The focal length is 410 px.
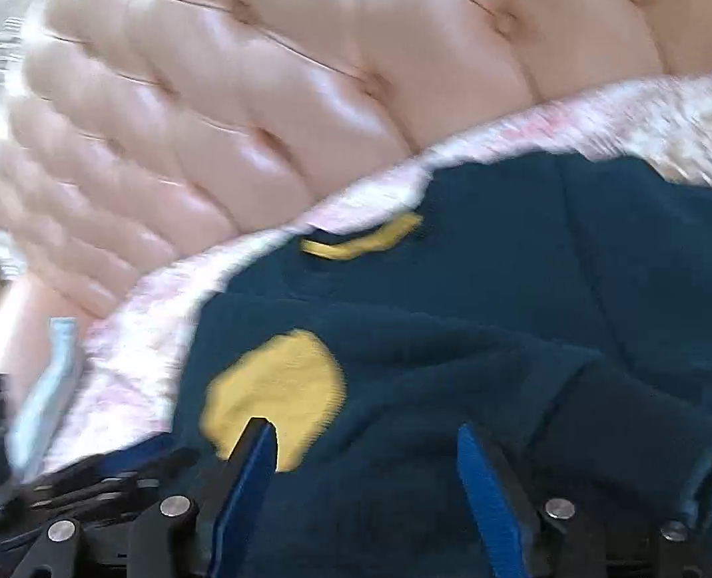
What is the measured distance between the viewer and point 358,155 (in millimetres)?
393

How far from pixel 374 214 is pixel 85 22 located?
0.427m

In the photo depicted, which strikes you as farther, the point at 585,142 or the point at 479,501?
the point at 585,142

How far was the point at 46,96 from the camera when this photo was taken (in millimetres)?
423

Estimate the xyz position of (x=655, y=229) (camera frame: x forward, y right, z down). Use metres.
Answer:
(0.135, 0.122, -0.027)

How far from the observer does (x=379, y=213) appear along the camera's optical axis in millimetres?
354

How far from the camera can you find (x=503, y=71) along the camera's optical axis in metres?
0.306

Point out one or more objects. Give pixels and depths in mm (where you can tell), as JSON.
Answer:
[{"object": "ribbed sleeve cuff", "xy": [659, 447]}, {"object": "light blue cloth", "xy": [52, 394], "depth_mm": 466}]

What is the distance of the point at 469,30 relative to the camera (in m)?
0.286

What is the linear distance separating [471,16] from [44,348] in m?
0.898

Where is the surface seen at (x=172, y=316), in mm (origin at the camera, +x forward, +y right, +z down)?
(448, -215, 30)

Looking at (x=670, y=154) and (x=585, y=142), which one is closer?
(x=670, y=154)

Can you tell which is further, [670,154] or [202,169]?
[202,169]

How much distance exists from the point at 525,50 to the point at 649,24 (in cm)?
12.1

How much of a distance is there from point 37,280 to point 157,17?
0.677 metres

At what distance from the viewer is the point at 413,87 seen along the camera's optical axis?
33.5 centimetres

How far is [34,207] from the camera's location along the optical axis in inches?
22.86

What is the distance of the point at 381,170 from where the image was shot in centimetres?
40.0
